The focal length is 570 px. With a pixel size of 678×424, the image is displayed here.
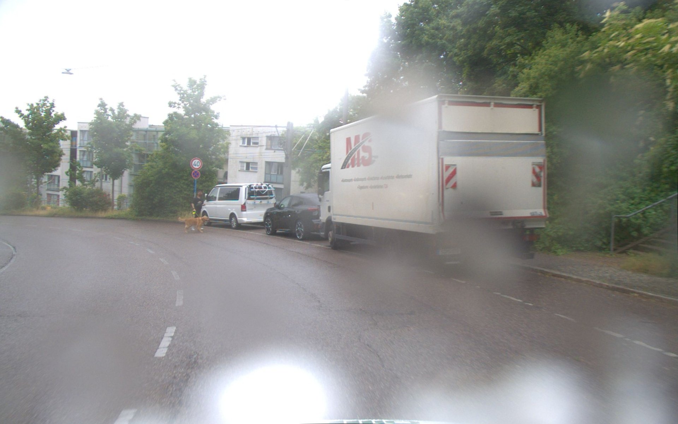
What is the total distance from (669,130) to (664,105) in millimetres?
450

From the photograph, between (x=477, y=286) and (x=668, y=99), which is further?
(x=668, y=99)

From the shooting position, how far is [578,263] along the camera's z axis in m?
12.5

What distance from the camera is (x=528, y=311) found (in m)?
7.86

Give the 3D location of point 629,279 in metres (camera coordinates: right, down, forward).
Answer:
(5.11, 1.21, 10.22)

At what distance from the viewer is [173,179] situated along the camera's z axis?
101ft

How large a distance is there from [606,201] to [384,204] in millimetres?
5873

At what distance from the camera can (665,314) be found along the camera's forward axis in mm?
7733

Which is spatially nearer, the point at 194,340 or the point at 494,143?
the point at 194,340

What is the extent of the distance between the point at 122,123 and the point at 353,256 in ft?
85.9

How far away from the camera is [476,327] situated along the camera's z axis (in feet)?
22.8

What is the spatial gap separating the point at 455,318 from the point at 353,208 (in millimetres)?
7712

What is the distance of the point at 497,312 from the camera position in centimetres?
788

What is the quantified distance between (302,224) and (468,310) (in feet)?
39.9

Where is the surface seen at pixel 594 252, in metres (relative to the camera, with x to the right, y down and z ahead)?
(6.23, 1.04, 14.24)

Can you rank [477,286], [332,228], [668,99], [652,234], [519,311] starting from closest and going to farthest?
[519,311] < [477,286] < [668,99] < [652,234] < [332,228]

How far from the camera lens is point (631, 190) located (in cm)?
1500

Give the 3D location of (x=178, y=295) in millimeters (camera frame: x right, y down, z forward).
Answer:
(-2757, 1381, 9472)

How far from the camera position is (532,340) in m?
6.31

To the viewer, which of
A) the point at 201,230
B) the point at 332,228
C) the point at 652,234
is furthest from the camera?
the point at 201,230

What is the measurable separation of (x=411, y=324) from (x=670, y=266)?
686cm

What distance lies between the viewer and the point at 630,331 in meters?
6.72

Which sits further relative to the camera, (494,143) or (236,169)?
(236,169)
